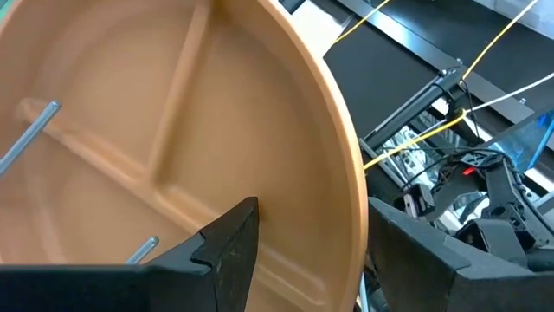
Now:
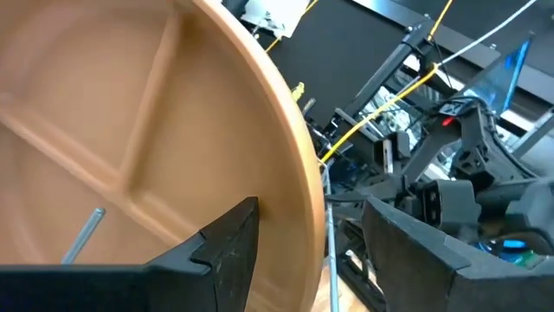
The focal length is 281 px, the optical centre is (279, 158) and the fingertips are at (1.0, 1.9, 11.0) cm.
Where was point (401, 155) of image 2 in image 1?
[426, 206]
